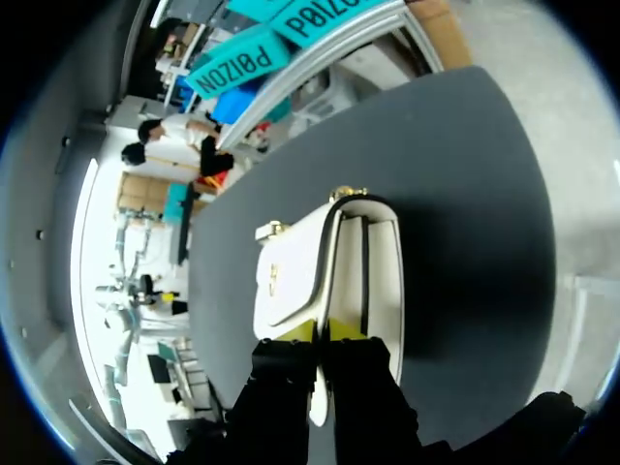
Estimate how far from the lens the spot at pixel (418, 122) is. 0.18 m
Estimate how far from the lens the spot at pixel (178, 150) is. 2.60 m
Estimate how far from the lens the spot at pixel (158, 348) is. 1.45 m
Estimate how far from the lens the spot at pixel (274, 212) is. 0.35 m
